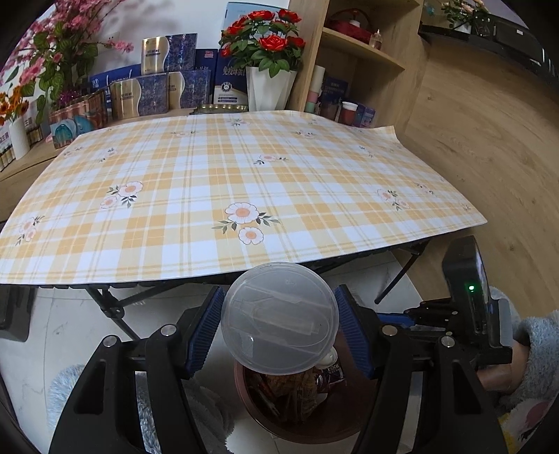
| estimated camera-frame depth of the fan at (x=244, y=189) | no fan in view |
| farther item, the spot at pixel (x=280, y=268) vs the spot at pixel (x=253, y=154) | the spot at pixel (x=253, y=154) |
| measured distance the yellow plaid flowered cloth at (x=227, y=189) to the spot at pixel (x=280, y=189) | 7.5 centimeters |
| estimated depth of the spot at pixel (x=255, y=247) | 21.9 centimeters |
